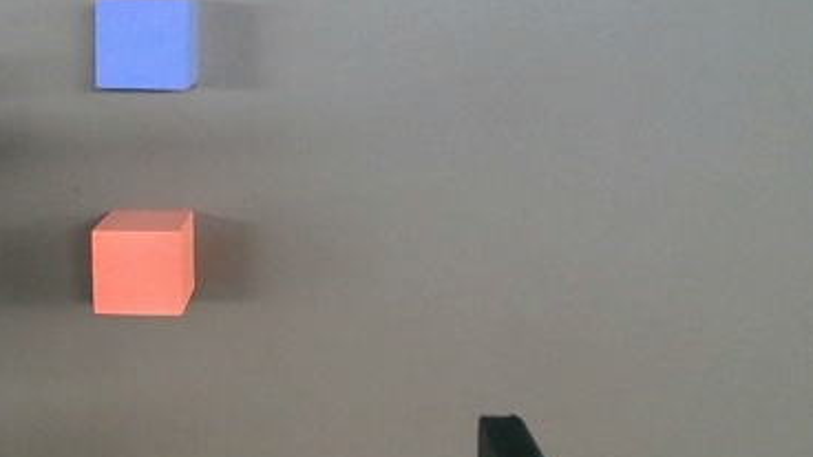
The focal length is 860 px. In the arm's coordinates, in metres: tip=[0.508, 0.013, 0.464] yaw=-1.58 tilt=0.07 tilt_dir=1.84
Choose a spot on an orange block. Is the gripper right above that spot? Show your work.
Orange block: pixel (142, 250)
Going straight down, the gripper lands at: (307, 117)
Gap right in the picture ≈ -0.111 m
Gap up in the picture ≈ -0.083 m
Picture right, in the arm's axes = (cos(yaw), sin(yaw)) = (cos(-1.58), sin(-1.58)) = (-0.009, -1.000)
Picture up, in the arm's axes = (-sin(yaw), cos(yaw)) = (1.000, -0.009)
Move = gap right · picture right + gap up · picture up = -0.111 · (-0.009, -1.000) + (-0.083) · (1.000, -0.009) = (-0.082, 0.112) m
Target = tip + move = (0.508, 0.013) + (-0.082, 0.112) = (0.426, 0.125) m
Distance to move = √((-0.082)² + 0.112²) = 0.139 m
Lined up (within 0.02 m)? 0.139 ≥ 0.02, so no
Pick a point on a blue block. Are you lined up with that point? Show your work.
Blue block: pixel (149, 36)
Going straight down, the gripper lands at: (307, 117)
Gap right in the picture ≈ -0.101 m
Gap up in the picture ≈ 0.062 m
Picture right, in the arm's axes = (cos(yaw), sin(yaw)) = (cos(-1.58), sin(-1.58)) = (-0.009, -1.000)
Picture up, in the arm's axes = (-sin(yaw), cos(yaw)) = (1.000, -0.009)
Move = gap right · picture right + gap up · picture up = -0.101 · (-0.009, -1.000) + 0.062 · (1.000, -0.009) = (0.063, 0.100) m
Target = tip + move = (0.508, 0.013) + (0.063, 0.100) = (0.571, 0.113) m
Distance to move = √(0.063² + 0.100²) = 0.118 m
Lined up (within 0.02 m)? 0.118 ≥ 0.02, so no
